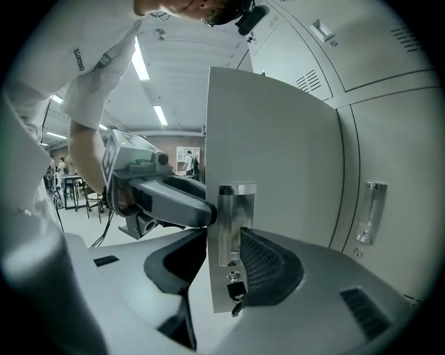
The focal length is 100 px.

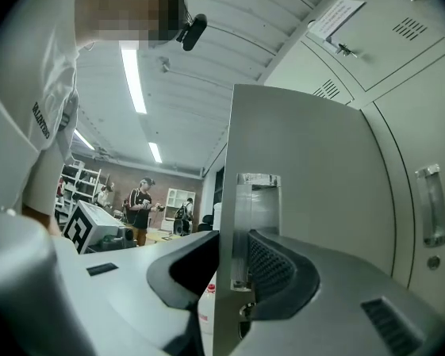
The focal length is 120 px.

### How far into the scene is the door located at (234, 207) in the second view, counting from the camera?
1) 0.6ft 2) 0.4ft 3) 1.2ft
2

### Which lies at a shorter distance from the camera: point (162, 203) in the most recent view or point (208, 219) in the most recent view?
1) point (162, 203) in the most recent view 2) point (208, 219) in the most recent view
2

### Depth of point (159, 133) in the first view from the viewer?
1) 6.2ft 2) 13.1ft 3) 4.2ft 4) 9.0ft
2

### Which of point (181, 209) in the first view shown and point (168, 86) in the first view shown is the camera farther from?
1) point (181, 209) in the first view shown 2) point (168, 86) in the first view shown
2

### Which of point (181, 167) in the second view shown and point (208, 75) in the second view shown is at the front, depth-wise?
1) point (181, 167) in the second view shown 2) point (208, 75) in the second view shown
2

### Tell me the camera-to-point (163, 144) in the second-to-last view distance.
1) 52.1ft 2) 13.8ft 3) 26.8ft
2

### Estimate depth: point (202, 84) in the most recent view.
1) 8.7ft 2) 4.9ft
2

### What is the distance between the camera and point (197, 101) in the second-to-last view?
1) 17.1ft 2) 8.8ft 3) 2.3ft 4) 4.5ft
2

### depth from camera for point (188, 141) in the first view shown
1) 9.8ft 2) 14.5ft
2

